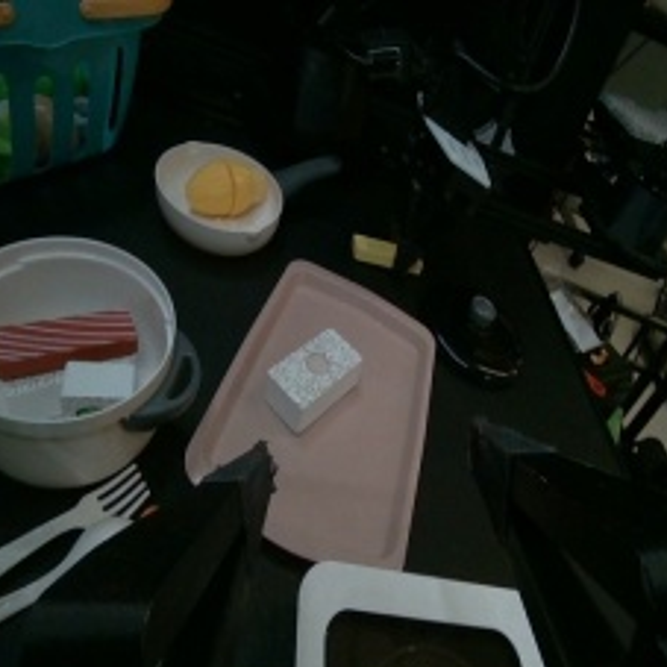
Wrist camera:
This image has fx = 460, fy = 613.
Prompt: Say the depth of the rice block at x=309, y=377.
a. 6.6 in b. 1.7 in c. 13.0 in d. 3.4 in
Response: c

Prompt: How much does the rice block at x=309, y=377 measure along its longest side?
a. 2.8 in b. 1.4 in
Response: a

